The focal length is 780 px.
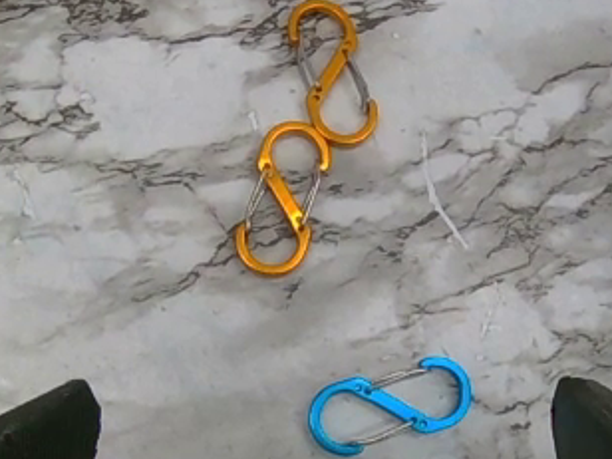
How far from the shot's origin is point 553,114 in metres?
0.273

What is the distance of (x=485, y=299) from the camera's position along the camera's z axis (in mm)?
251

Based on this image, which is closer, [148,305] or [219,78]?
[148,305]

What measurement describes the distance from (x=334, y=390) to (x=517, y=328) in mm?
65

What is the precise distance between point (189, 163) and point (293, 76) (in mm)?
46

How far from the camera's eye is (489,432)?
0.786 ft

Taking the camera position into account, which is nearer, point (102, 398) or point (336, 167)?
point (102, 398)

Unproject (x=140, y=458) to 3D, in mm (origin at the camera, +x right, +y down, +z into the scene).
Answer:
(-48, 67, 226)

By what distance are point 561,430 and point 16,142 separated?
0.185m

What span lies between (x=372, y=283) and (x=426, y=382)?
0.118ft

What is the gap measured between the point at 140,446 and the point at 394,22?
0.535 feet

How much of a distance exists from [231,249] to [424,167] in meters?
0.070

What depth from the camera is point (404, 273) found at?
25.0cm

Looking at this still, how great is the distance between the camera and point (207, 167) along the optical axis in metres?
0.252

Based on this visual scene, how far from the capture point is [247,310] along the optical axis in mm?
241

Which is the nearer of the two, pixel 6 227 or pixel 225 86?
pixel 6 227

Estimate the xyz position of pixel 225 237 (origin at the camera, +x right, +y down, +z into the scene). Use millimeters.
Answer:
(-25, 3, 247)

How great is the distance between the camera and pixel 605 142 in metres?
0.272

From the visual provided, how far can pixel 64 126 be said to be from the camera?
0.822 feet

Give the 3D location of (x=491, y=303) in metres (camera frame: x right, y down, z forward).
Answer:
(0.061, 0.024, 0.251)

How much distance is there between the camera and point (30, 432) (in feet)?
0.390
